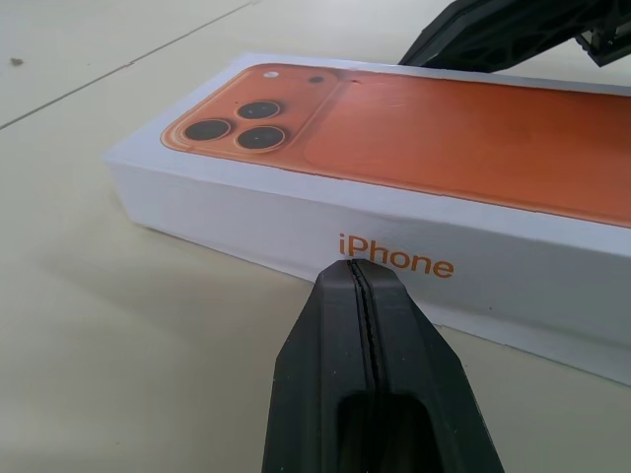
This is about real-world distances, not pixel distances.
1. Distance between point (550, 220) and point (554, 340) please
around 3.2 cm
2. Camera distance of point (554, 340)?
around 9.5 cm
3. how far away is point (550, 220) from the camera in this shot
around 8.3 cm
